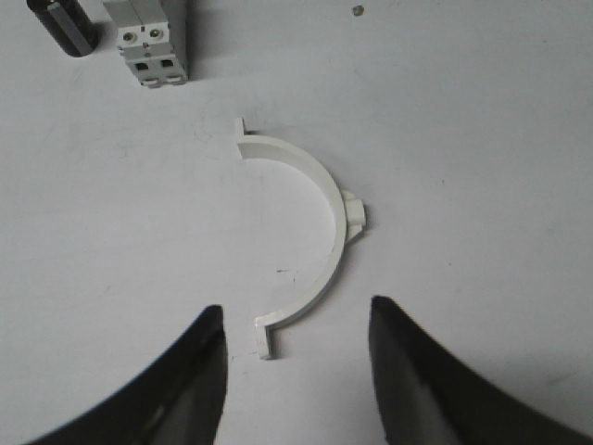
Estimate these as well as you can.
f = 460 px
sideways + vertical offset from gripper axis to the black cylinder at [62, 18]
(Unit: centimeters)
16.3 left / 8.4 up
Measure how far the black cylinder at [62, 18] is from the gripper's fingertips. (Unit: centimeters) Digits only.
30.4
